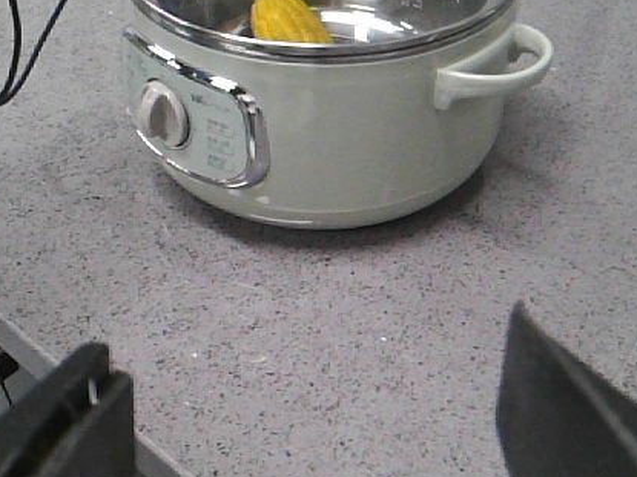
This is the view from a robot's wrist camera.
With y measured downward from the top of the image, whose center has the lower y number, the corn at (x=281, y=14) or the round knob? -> the corn
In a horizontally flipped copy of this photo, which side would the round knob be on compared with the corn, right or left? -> right
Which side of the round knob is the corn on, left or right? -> right
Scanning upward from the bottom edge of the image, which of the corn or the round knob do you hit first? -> the round knob
